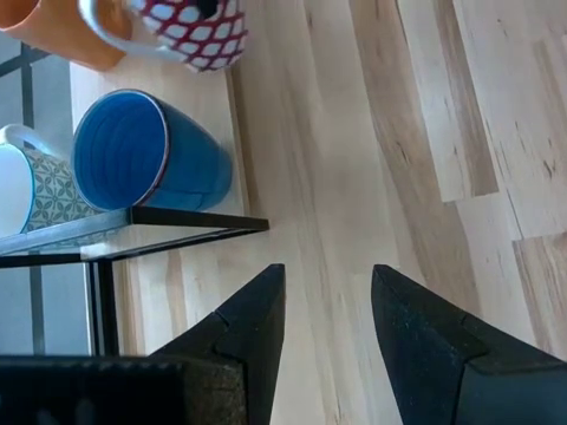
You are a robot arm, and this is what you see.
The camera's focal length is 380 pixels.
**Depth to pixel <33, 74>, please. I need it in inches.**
73.0 in

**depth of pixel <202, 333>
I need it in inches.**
2.6 in

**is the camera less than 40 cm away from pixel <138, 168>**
yes

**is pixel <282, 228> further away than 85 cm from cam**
no

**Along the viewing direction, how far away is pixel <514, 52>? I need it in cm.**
30.3 cm

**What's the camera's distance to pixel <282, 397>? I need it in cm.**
34.9 cm

